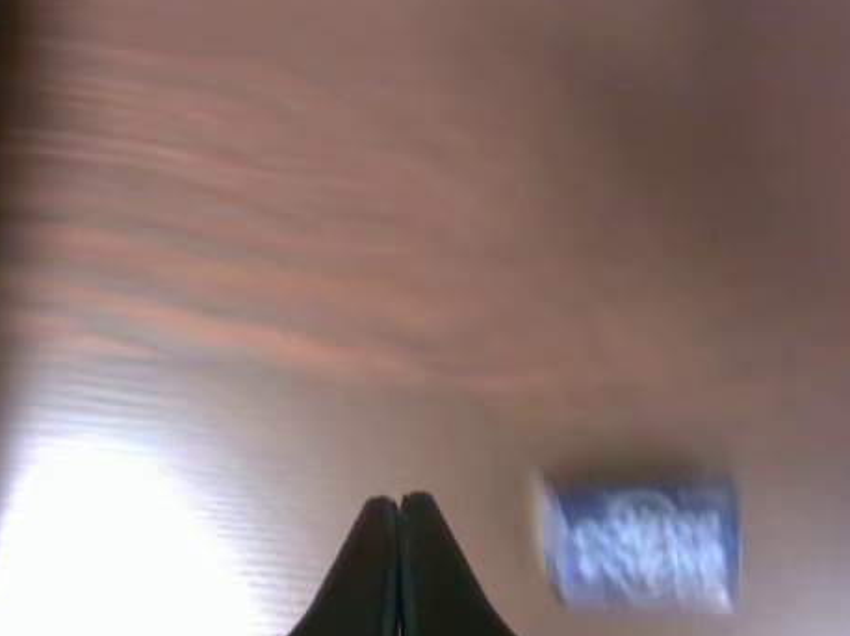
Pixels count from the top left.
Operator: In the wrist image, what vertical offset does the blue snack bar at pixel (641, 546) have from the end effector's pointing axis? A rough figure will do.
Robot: Down by 12 cm.
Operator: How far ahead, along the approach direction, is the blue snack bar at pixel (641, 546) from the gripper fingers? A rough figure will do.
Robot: Roughly 12 cm.
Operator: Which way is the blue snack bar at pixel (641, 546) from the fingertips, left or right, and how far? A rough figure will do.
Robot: Right by 10 cm.
